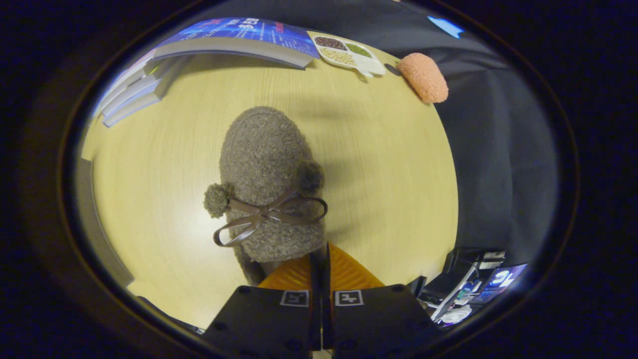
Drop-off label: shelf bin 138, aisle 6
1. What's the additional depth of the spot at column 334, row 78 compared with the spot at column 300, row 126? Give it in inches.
1.4 in
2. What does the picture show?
It shows a gripper's fisheye view of a fuzzy grey-brown item with a bow and pompoms on a pale wooden table, with books and a fuzzy orange-pink object nearby.
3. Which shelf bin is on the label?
The label says shelf bin 138.
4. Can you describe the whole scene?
A fisheye view looks down on a pale wooden table, with a fuzzy grey-brown item with a brown bow and two pompoms near the middle. Books and a small tray or card with divided sections are toward the top, next to a fuzzy orange-pink object. Dark gripper parts with square black-and-white markers and an orange ribbed piece show at the bottom, and dark fabric lies to the right.
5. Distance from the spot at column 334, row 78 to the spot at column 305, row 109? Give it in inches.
4.3 in
